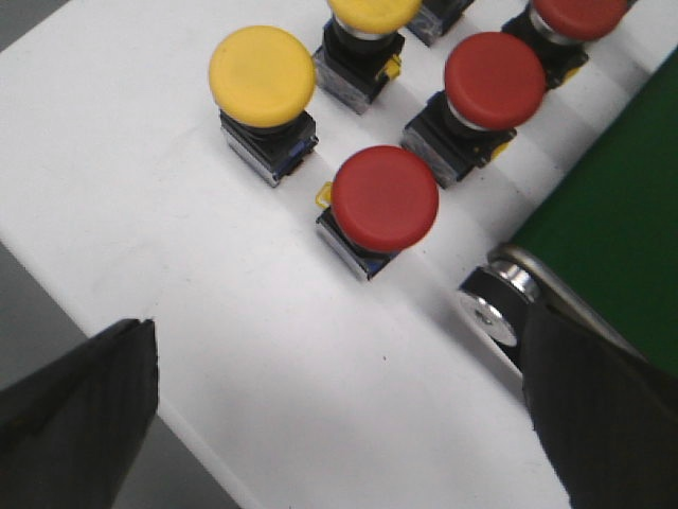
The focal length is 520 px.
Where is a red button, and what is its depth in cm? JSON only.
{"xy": [385, 190], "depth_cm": 18.1}
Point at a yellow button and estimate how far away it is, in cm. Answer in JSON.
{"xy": [262, 71], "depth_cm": 18.4}
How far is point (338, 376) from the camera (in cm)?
23.7
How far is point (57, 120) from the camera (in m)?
0.250
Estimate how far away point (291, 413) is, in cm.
23.2
